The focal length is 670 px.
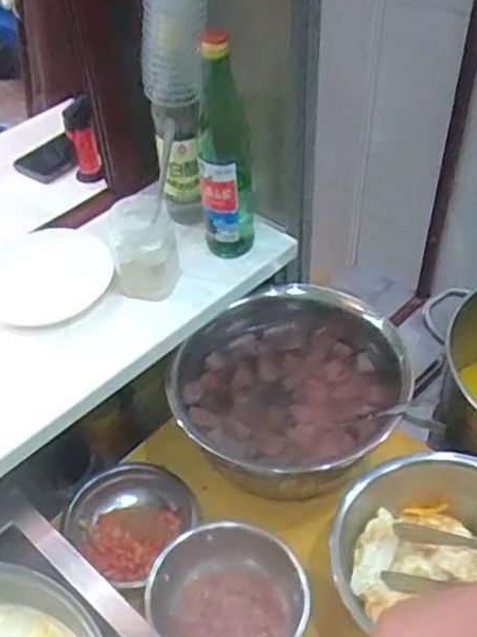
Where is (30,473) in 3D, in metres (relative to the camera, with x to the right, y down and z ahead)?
(-0.292, 0.217, 0.921)

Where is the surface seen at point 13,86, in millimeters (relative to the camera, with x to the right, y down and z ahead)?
(-764, -784, 2316)

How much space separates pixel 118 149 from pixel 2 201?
245 millimetres

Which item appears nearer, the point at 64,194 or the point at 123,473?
the point at 123,473

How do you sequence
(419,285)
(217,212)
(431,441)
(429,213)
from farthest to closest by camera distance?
(419,285) > (429,213) > (431,441) > (217,212)

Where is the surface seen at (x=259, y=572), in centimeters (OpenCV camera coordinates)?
(2.5, 29.9, 77.5)

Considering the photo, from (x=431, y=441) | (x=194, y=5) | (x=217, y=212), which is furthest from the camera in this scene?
(x=431, y=441)

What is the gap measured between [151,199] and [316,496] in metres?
0.413

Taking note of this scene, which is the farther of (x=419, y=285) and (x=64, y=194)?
(x=419, y=285)

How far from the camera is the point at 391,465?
2.522 feet

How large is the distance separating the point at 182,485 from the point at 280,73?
1.649ft

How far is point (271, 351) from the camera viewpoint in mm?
916

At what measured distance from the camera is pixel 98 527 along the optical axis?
32.07 inches

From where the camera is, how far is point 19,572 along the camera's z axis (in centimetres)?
55.8

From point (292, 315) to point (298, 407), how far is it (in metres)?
0.128

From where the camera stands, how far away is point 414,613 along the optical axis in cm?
38.3

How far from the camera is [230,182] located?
77.1 centimetres

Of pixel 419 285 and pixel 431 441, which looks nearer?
pixel 431 441

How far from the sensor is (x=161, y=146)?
2.695 feet

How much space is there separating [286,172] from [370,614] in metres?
0.536

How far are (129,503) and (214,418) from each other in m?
0.152

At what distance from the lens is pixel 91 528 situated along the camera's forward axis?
2.667ft

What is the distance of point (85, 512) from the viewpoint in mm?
818
